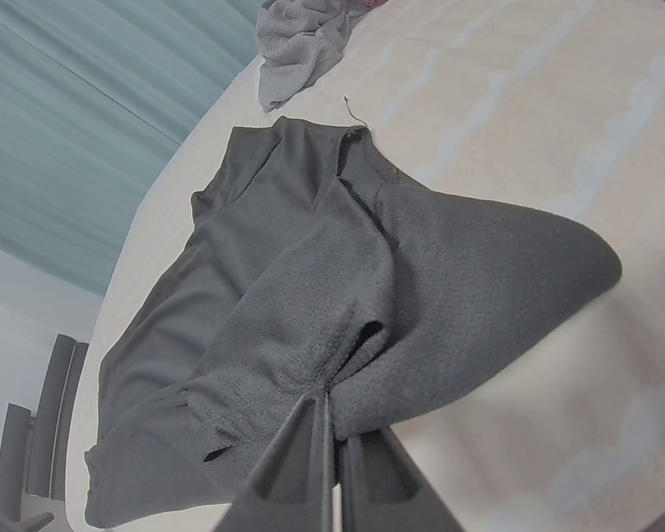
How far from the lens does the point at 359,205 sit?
15.7 cm

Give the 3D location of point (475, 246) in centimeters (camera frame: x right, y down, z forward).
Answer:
(6.0, -0.8, 11.0)

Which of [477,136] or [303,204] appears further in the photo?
[303,204]

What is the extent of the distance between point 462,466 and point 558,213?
0.105 meters

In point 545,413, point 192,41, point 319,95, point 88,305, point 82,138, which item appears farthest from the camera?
point 88,305

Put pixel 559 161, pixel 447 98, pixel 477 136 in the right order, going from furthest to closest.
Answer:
pixel 447 98 → pixel 477 136 → pixel 559 161

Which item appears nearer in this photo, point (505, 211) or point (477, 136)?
point (505, 211)

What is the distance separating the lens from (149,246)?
1.927ft

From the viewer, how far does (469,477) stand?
8.2cm

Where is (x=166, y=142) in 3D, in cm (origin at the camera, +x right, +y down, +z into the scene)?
(-96.5, -70.5, 140.5)

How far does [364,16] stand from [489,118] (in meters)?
0.380

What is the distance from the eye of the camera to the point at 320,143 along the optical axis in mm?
220

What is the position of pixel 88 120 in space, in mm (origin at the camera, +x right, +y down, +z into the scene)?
(-1366, -791, 1142)

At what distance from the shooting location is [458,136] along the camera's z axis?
0.478 feet

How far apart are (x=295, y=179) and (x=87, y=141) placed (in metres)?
1.828

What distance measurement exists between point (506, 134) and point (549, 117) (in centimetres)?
2.5

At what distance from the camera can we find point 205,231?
1.031 ft

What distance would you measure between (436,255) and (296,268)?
0.258 feet

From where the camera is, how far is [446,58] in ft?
0.584

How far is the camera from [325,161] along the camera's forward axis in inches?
8.11

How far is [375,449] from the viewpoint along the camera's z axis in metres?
0.064

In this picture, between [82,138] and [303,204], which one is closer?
[303,204]

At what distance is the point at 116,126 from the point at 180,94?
42.9cm
